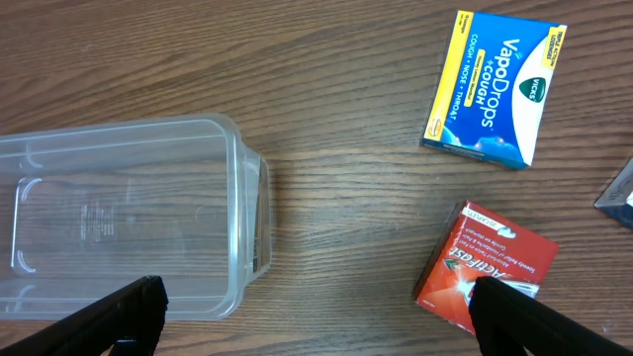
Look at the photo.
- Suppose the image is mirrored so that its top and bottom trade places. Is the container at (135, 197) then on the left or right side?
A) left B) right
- A
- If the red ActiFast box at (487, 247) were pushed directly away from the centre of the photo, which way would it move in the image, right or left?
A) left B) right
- B
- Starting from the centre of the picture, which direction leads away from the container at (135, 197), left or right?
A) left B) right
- B
